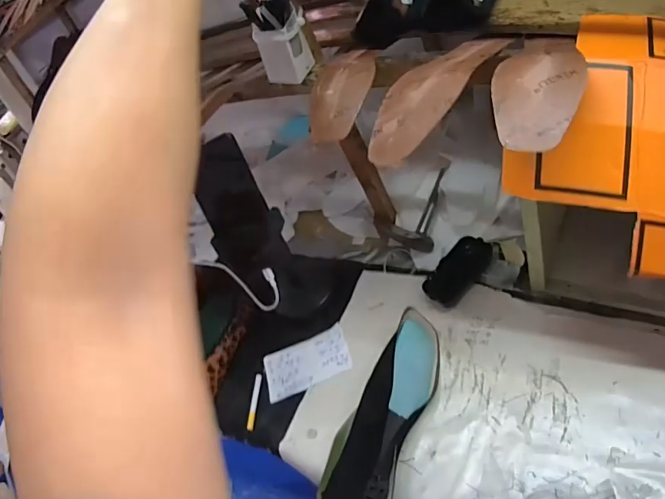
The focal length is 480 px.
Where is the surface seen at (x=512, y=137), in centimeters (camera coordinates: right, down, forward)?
(12.7, -8.2, 31.5)

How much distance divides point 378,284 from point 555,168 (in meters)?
0.363

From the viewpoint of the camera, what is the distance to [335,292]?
0.705 m

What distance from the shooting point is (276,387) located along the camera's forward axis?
0.641 m

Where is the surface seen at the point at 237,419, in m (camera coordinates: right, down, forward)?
(-0.138, 0.236, 0.628)

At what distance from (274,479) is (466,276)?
1096 millimetres

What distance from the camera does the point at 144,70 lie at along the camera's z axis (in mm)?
194

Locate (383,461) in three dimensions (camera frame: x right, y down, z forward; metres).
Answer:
(0.051, 0.227, 0.470)

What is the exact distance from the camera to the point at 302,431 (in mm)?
576

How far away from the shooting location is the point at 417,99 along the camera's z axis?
1.257 ft

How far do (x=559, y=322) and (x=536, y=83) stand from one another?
1.069 ft

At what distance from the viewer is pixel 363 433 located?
1.560 ft

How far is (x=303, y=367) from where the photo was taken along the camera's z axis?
2.108 ft

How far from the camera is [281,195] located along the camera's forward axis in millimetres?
879

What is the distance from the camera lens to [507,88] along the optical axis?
13.00 inches
